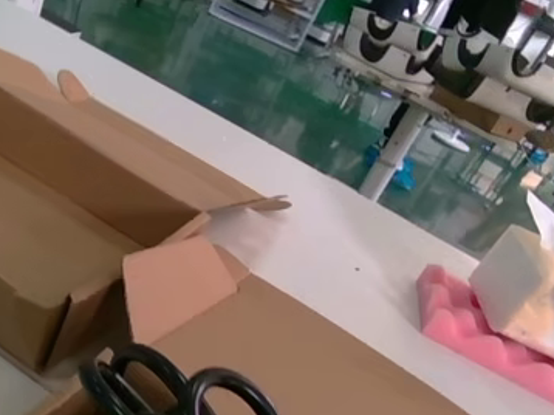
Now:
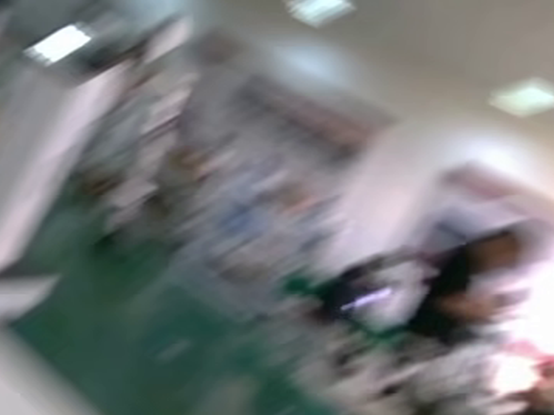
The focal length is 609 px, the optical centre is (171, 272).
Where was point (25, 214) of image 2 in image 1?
out of view
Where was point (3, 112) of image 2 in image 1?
out of view
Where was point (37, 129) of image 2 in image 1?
out of view
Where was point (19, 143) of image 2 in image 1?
out of view
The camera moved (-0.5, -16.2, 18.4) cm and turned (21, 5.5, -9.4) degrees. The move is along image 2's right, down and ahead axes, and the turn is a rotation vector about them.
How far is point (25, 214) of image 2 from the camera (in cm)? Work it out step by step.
Match in image 1: out of view, so can't triangulate
Estimated depth ≈ 239.5 cm
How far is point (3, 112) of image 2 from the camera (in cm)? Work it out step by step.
Match in image 1: out of view, so can't triangulate
Estimated depth ≈ 224.0 cm
